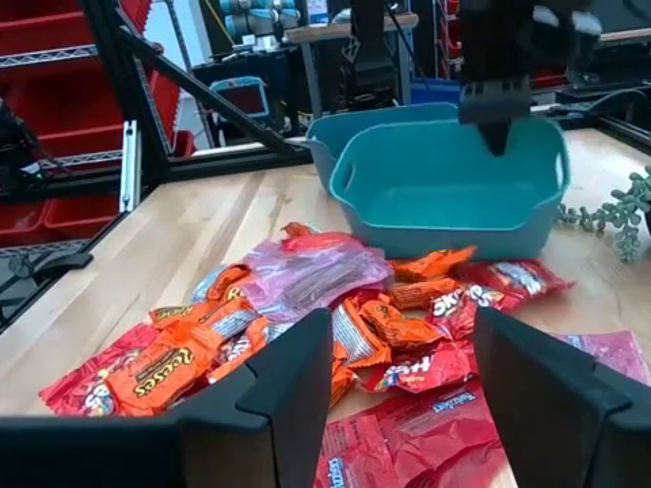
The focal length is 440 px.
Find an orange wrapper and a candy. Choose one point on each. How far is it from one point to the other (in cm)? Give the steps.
Orange wrapper: pixel (414, 296), depth: about 32.6 cm
Candy: pixel (423, 372), depth: about 26.7 cm
Offset across the image: about 4.0 cm
Depth offset = 32.6 - 26.7 = 5.9 cm
Total distance = sqrt(offset across the image^2 + depth offset^2) = sqrt(4.0^2 + 5.9^2) = 7.1 cm
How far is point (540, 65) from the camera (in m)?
0.370
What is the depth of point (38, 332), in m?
0.392
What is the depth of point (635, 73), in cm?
321.0
